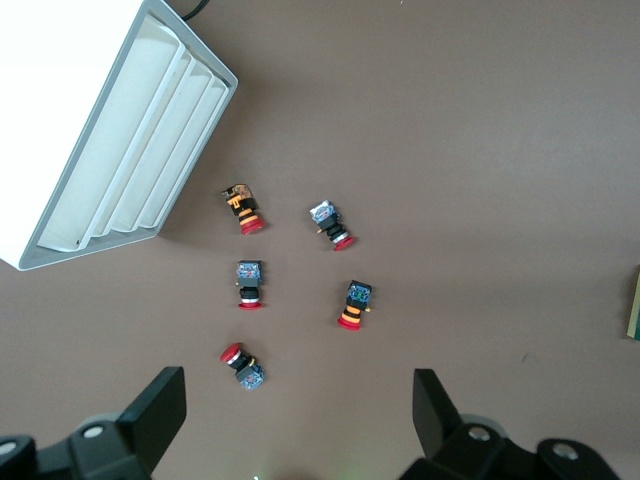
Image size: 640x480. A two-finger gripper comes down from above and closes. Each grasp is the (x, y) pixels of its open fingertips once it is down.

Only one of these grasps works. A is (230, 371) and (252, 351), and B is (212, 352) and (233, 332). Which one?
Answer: A

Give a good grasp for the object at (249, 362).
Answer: [[231, 376], [259, 352]]

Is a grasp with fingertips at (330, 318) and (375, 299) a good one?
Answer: Yes

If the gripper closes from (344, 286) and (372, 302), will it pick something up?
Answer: Yes

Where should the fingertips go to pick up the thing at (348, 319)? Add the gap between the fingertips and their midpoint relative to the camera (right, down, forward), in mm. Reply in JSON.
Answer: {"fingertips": [[338, 298], [371, 308]], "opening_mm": 56, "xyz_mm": [52, 97, 638]}

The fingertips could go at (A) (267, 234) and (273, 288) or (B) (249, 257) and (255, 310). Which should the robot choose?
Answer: B

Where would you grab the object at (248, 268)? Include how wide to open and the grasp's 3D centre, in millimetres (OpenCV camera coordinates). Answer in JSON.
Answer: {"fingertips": [[236, 283], [267, 284]], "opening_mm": 52, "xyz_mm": [-118, 66, 641]}

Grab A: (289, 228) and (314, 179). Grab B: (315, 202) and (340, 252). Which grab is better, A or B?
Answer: B

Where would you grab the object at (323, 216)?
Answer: [[318, 234], [345, 218]]

